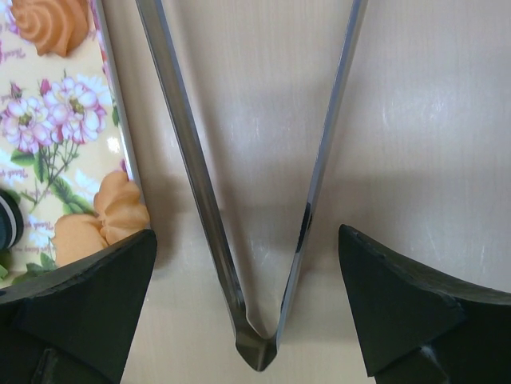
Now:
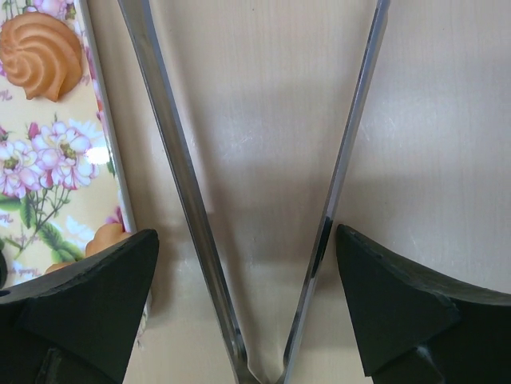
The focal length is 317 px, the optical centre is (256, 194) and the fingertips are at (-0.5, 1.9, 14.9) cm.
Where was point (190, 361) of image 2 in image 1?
[192, 312]
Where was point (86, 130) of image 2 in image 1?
[93, 84]
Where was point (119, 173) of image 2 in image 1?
[122, 123]
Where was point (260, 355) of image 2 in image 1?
[259, 306]
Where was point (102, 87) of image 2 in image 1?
[107, 43]
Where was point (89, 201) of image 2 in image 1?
[96, 154]
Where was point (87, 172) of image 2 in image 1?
[94, 126]
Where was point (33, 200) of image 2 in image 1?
[45, 155]
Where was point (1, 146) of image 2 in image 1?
[16, 103]
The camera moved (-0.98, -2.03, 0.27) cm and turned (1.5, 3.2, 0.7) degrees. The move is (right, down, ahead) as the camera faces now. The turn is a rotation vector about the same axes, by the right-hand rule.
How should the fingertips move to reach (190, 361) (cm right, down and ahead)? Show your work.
In image 1: (192, 312)
Lens distortion: small
Corrected for the turn = (192, 312) rotated by (-1.5, -3.2, -0.7) degrees = (174, 324)
Disparity in y = 324 − 361 = -37 px
Pixels from centre = 324 − 194 = 130 px
Depth = (focal length × move down − pixels from centre × move ahead) / disparity = (317 × (-2.03) − 130 × 0.27) / (-37) = (-643.51 − 35.1) / (-37) = -678.61 / (-37) = 18.3 cm
Right of the camera = (x − centre x) × depth / focal length = (190 − 256) × 18.3 / 317 = -3.8 cm
Down from the camera = (y − centre y) × depth / focal length = (361 − 194) × 18.3 / 317 = 9.6 cm
Offset = (right, down, depth) − fingertips = (-3.8, 9.6, 18.3) − (-0.5, 1.9, 14.9) = (-3.3, 7.7, 3.4) cm
Would the fingertips close on that exact spot? no
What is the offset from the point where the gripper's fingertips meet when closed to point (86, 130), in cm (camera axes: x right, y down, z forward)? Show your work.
In image 1: (93, 84)
Lens distortion: small
Corrected for the turn = (93, 84) rotated by (-1.5, -3.2, -0.7) degrees = (70, 92)
Disparity in y = 92 − 130 = -38 px
Pixels from centre = 92 − 194 = -102 px
Depth = (focal length × move down − pixels from centre × move ahead) / disparity = (317 × (-2.03) − (-102) × 0.27) / (-38) = (-643.51 − (-27.54)) / (-38) = -615.97 / (-38) = 16.2 cm
Right of the camera = (x − centre x) × depth / focal length = (86 − 256) × 16.2 / 317 = -8.7 cm
Down from the camera = (y − centre y) × depth / focal length = (130 − 194) × 16.2 / 317 = -3.3 cm
Offset = (right, down, depth) − fingertips = (-8.7, -3.3, 16.2) − (-0.5, 1.9, 14.9) = (-8.2, -5.2, 1.3) cm
Would the fingertips close on that exact spot? no
